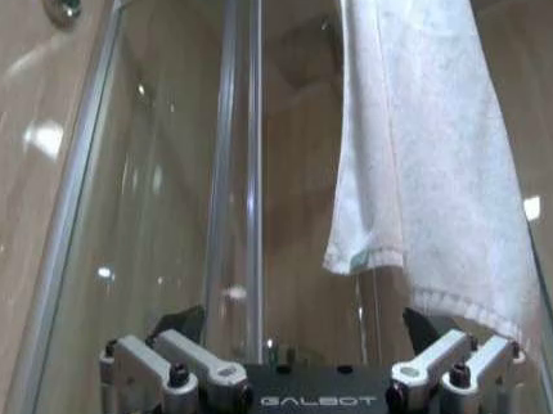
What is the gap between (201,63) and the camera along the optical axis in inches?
36.37

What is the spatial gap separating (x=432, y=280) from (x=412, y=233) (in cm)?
5.1

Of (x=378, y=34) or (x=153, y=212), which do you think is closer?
(x=378, y=34)

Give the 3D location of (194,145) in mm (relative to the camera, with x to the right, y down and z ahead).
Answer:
(-164, -93, 846)

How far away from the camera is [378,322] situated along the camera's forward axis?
136.5 cm

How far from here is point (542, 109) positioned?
132.9 cm

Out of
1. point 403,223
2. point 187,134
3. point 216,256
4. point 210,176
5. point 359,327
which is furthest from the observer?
point 359,327

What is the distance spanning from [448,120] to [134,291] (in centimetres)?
60.8

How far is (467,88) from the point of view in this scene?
60.0 centimetres

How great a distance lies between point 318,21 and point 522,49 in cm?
75.8

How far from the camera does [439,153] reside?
21.92 inches

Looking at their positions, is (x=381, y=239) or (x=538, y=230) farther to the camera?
(x=538, y=230)

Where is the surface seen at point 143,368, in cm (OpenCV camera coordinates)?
(-4.3, 3.9, 13.7)

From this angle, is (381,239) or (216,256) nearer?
(381,239)

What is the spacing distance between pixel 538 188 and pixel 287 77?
33.04 inches

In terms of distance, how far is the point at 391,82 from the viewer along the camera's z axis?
2.007ft

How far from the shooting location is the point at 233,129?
730mm

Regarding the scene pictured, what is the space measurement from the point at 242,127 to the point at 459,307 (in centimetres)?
41.8

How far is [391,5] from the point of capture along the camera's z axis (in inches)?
26.89

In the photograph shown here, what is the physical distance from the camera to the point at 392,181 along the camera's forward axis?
0.546m

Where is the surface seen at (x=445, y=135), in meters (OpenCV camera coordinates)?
(0.234, -0.074, 0.570)

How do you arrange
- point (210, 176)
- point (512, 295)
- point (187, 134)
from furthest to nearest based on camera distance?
point (187, 134), point (210, 176), point (512, 295)

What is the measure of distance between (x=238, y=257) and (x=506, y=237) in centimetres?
36.4
